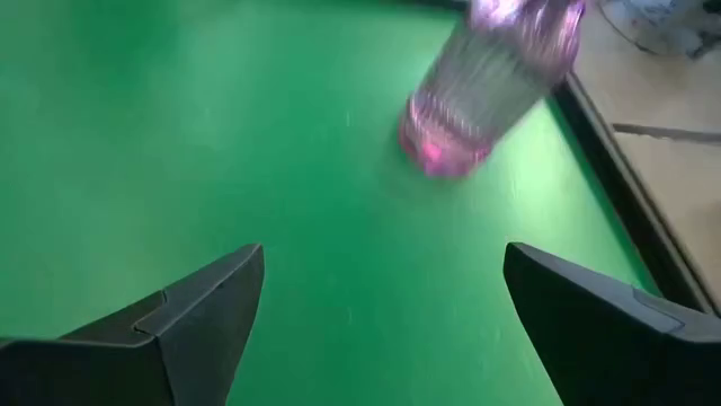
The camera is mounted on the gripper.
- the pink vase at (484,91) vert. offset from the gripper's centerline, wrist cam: Up by 41 mm
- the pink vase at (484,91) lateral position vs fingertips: Right by 57 mm
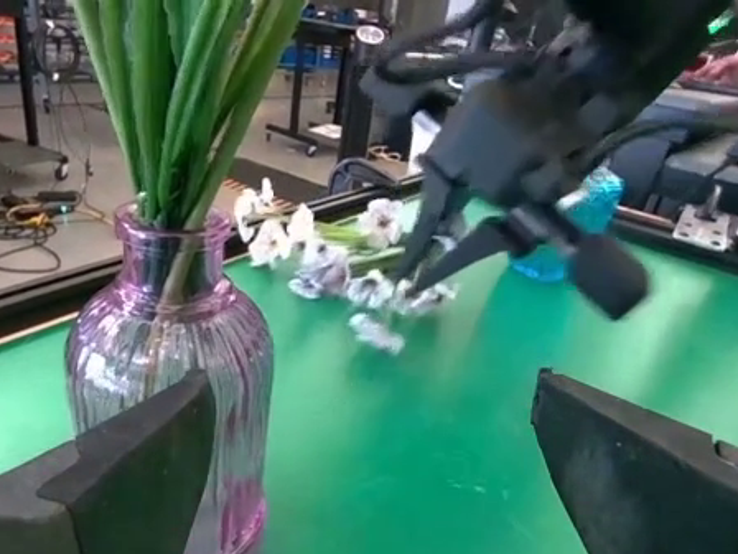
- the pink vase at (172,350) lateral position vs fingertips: Left by 51 mm
